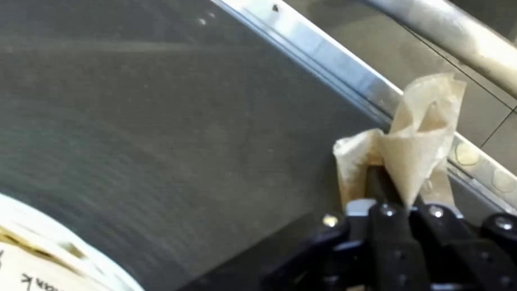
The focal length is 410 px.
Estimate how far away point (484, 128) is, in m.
1.026
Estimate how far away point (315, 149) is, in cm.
17.3
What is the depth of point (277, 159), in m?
0.175
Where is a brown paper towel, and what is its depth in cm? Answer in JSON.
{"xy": [411, 149], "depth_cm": 13.7}
